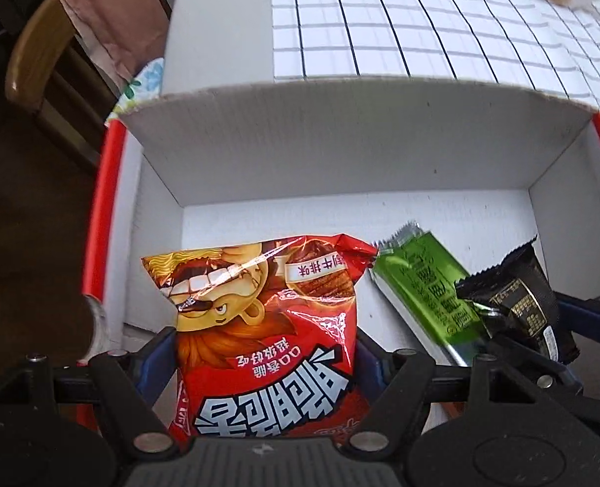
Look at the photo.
the spot at (125, 333) z-depth: 15.8 centimetres
which nearer the spot at (505, 63) vs the spot at (353, 79): the spot at (353, 79)
depth order the spot at (544, 244) vs the spot at (203, 302) - farther: the spot at (544, 244)
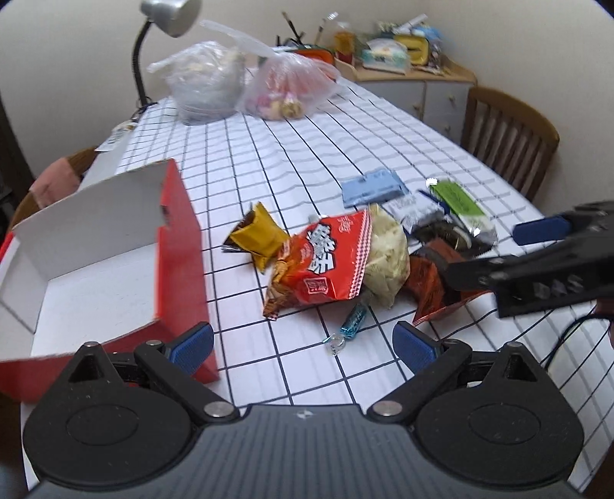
the spot at (283, 232) z-depth: 32.0 centimetres
which nearer the spot at (398, 245) vs the spot at (452, 160): the spot at (398, 245)
depth order the spot at (431, 326) vs the spot at (425, 220) - farther: the spot at (425, 220)
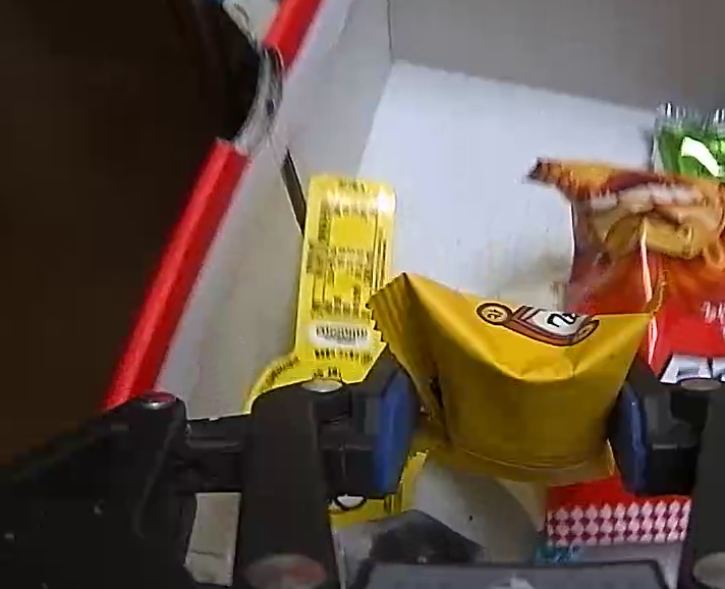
the spot at (448, 78) z-depth: 29.2 centimetres
which nearer the spot at (115, 244) vs the spot at (563, 435): the spot at (563, 435)
depth order the spot at (223, 60) vs the spot at (112, 107) - farther: the spot at (112, 107)
